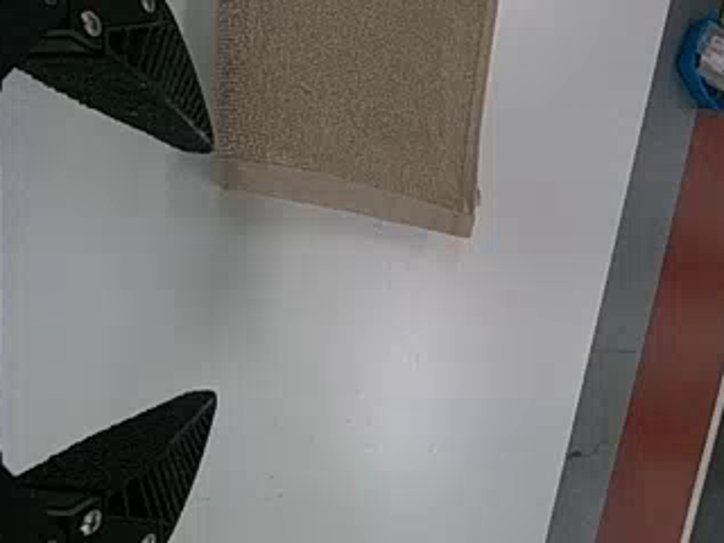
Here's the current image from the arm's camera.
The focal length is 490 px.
Measured from the camera, the towel seen at [363, 102] is 27 cm away.
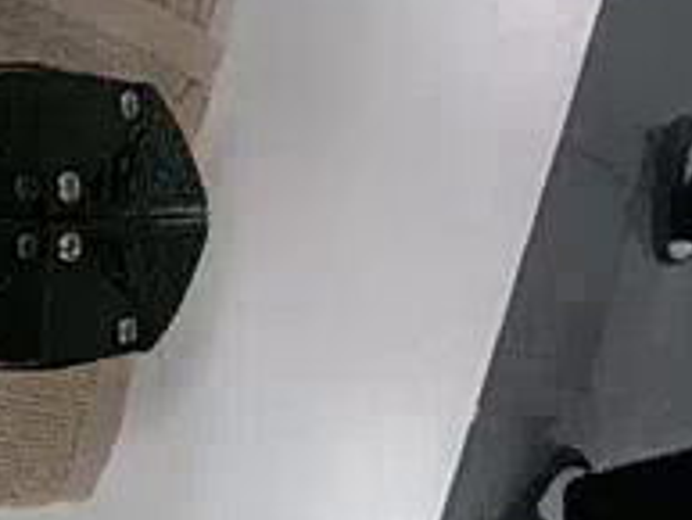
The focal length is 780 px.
Measured from the camera, pixel [41, 414] is 27 cm away.
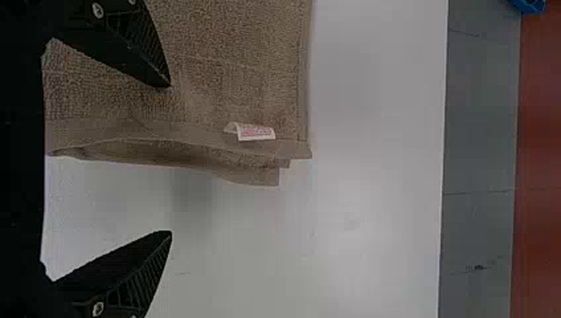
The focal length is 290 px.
Measured from the camera, the towel seen at [225, 73] is 21 cm away.
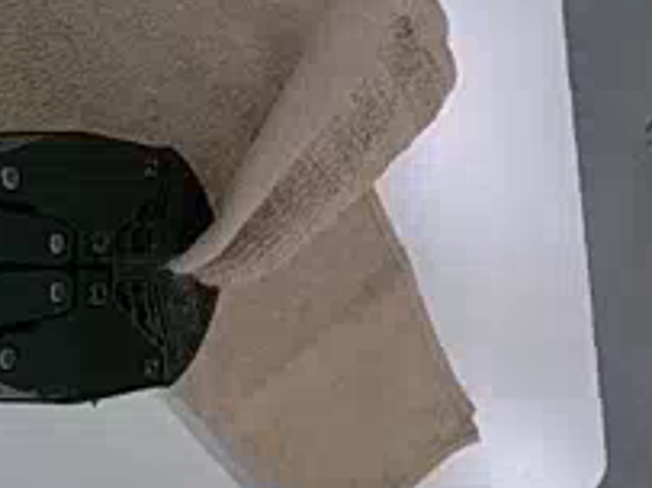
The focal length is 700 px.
Measured from the camera, pixel [419, 463] is 56 cm away.
